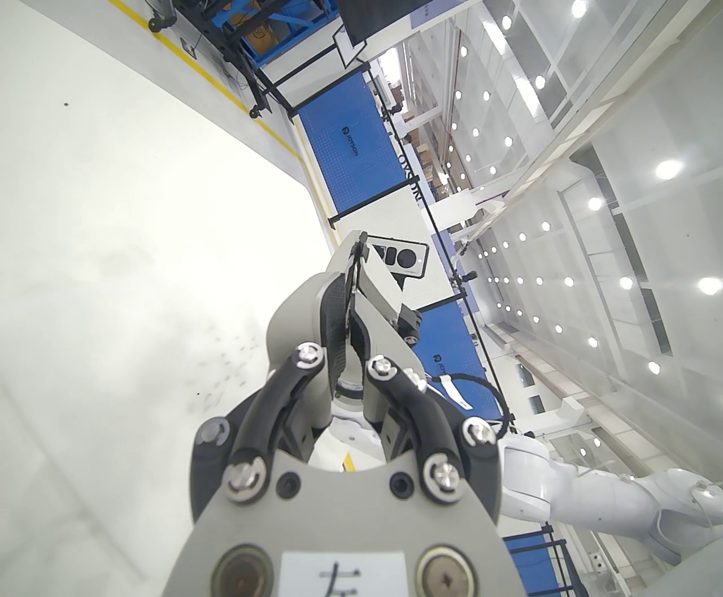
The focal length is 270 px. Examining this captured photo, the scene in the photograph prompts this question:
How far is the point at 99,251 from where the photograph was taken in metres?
0.202

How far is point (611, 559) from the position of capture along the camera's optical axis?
3.383 meters

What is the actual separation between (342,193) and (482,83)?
4.383 m

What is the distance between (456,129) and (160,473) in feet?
25.301

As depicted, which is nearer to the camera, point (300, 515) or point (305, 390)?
point (300, 515)

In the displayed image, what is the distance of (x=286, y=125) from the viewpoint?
2.943m

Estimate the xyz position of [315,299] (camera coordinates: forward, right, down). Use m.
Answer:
(0.105, -0.014, 0.000)

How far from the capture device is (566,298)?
5.323m

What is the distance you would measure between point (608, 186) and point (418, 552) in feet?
19.497

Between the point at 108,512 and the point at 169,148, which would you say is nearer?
the point at 108,512

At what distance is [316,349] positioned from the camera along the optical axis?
0.093 meters

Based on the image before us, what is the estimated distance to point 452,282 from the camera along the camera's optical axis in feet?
10.046

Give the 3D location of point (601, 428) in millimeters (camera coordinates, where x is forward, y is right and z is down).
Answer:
(4503, 4485, 2314)

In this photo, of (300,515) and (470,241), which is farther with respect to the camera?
(470,241)

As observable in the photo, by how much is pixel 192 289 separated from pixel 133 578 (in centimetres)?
22.8

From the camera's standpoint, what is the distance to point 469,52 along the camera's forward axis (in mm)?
4901

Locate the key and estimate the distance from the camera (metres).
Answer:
(353, 273), 0.141 metres

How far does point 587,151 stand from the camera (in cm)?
415.2
